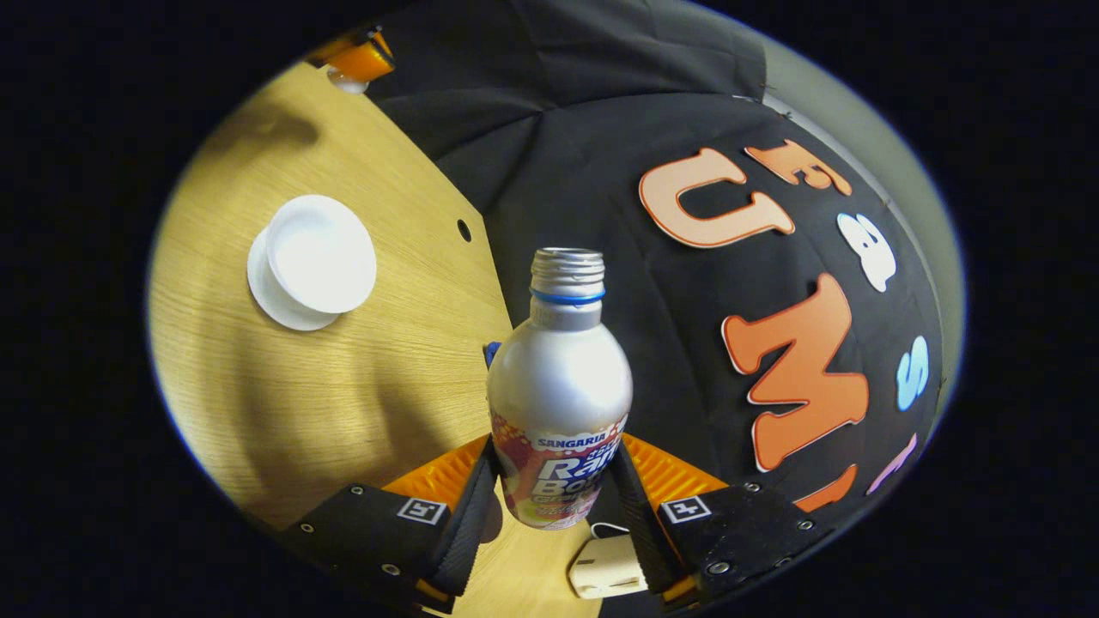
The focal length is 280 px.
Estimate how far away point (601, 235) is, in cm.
49.6
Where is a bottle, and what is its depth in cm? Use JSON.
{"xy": [560, 402], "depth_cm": 8.6}
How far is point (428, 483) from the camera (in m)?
0.083
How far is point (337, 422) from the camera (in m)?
0.144
